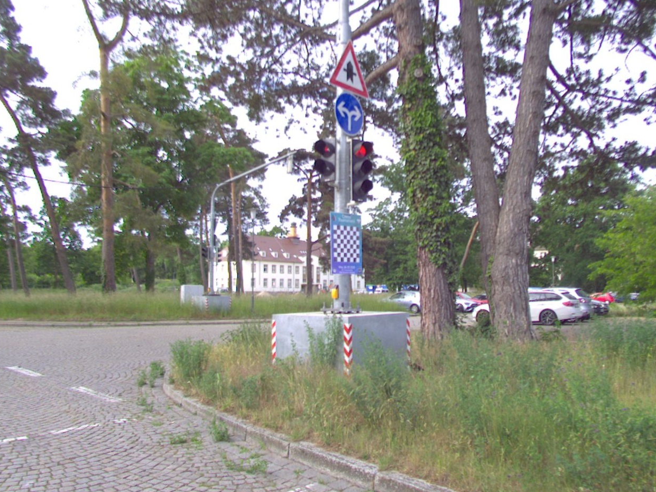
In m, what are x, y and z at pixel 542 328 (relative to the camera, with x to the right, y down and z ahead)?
(4.25, 1.58, 10.26)

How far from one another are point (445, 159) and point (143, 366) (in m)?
7.15

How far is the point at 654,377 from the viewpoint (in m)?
6.34

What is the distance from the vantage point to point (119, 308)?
24.9 metres

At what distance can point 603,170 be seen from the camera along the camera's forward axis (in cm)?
1420

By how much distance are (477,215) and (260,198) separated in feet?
185

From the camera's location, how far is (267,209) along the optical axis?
66.2 m

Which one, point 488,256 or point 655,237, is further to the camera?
point 655,237

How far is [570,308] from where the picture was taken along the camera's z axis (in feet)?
68.2

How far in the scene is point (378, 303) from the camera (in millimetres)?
32386

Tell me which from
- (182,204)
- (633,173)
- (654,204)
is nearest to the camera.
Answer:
(633,173)

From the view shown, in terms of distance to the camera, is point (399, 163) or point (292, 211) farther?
point (292, 211)

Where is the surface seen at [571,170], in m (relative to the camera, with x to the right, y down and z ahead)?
(6.80, -2.02, 14.62)

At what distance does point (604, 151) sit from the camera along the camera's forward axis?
13.6m

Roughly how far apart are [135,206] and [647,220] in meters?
26.1

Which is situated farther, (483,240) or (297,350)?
(483,240)

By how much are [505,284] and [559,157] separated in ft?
17.0

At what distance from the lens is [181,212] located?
37316 millimetres

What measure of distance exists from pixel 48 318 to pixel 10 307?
2308 millimetres

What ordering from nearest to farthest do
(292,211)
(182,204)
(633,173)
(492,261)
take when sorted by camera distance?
(492,261) < (633,173) < (182,204) < (292,211)

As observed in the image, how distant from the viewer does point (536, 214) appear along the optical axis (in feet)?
33.2

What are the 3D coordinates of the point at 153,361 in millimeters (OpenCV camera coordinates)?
(-3773, 2425, 11401)

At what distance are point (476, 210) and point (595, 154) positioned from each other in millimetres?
4964
